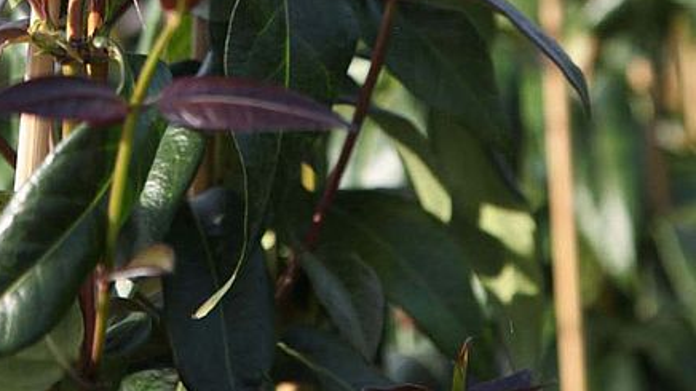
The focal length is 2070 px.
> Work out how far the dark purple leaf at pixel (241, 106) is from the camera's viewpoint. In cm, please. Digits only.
55.0
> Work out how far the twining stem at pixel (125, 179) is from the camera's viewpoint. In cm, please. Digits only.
57.1
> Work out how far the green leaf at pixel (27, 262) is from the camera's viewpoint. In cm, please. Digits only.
56.8
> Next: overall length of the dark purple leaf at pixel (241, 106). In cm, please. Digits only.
5.1
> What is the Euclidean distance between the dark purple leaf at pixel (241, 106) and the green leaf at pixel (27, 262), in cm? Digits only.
7.6
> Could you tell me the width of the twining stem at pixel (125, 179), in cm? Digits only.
0.4
